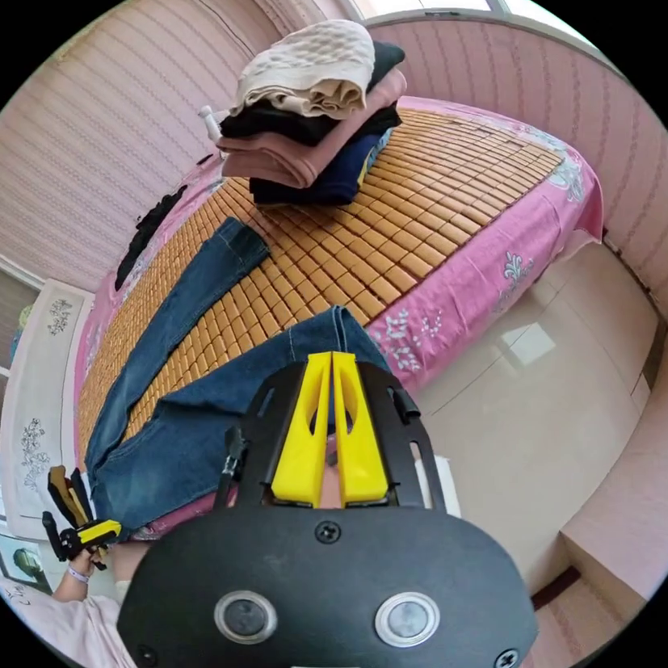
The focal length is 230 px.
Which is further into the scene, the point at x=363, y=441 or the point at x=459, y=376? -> The point at x=459, y=376
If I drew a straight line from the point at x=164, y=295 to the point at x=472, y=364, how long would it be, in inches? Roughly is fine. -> About 35 inches
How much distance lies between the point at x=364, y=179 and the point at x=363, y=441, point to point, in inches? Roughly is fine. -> About 16 inches
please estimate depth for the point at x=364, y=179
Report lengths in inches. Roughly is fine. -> About 13 inches
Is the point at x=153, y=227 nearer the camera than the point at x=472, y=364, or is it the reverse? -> The point at x=472, y=364
